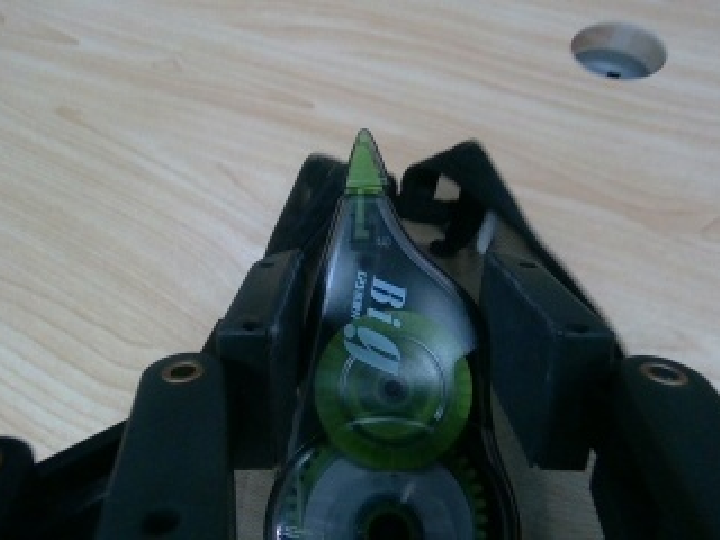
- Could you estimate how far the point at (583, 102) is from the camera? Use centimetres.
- 26.0 centimetres
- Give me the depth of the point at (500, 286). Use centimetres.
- 9.2 centimetres
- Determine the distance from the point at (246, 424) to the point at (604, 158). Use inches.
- 9.0 inches
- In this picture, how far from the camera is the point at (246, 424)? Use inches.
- 2.9 inches
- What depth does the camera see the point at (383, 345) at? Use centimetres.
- 7.9 centimetres
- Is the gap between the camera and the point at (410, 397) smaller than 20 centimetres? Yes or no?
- yes
